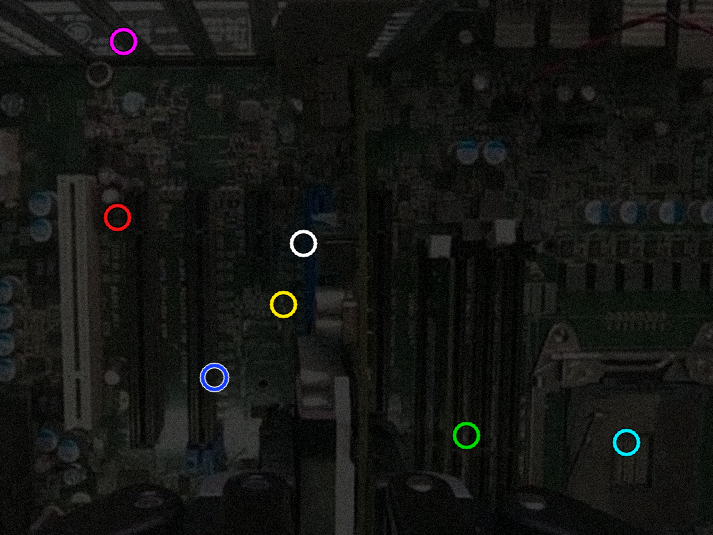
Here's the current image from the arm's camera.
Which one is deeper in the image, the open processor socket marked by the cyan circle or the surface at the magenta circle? the open processor socket marked by the cyan circle
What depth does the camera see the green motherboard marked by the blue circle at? about 22.4 cm
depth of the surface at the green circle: about 23.8 cm
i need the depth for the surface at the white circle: about 22.3 cm
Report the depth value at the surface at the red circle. about 21.4 cm
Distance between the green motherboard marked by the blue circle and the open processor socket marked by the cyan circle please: about 15.2 cm
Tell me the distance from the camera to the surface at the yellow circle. about 22.5 cm
